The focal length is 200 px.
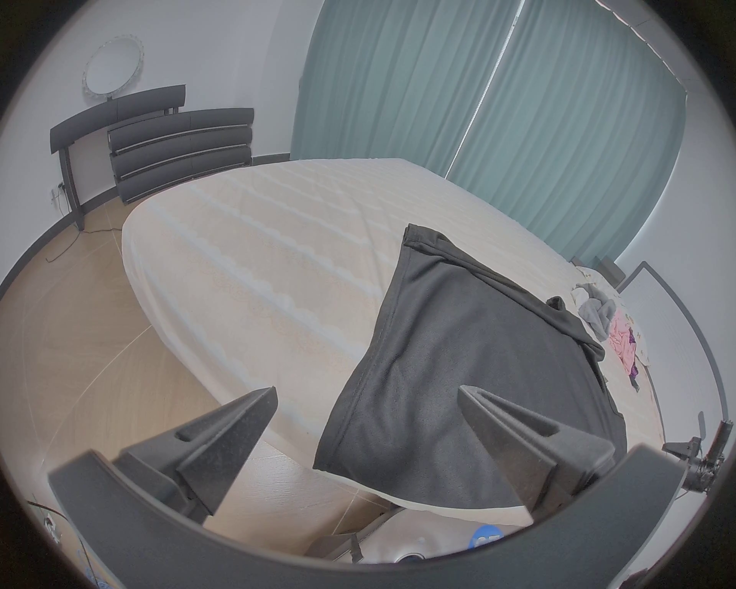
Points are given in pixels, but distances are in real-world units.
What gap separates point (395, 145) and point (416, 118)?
0.925 feet

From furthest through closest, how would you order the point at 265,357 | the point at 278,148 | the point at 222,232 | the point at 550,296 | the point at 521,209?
the point at 278,148 → the point at 521,209 → the point at 550,296 → the point at 222,232 → the point at 265,357

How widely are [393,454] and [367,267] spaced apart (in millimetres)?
202

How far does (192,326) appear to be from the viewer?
150 millimetres

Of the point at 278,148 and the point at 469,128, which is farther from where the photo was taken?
the point at 278,148

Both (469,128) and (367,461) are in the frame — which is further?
(469,128)

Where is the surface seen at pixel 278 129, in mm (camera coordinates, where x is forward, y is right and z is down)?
(1506, -877, -1630)

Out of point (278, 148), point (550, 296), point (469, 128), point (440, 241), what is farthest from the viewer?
point (278, 148)

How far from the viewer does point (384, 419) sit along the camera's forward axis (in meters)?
0.139

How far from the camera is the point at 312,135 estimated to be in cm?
164.7

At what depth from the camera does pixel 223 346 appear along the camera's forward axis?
14.6cm

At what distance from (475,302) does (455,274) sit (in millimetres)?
55

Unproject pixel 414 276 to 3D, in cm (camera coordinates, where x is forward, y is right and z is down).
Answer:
(26.4, 6.4, -2.4)

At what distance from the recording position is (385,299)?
22.2 cm

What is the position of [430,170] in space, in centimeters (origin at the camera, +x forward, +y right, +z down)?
(140.0, 50.9, -100.2)

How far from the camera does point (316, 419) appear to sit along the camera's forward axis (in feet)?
0.438

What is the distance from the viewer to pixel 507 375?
0.628 feet

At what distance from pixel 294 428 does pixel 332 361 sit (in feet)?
0.212

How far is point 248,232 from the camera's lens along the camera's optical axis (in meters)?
0.232

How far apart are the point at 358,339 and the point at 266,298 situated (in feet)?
0.320

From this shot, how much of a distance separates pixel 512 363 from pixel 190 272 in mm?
391

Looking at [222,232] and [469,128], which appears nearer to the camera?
[222,232]

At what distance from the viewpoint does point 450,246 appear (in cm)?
32.0
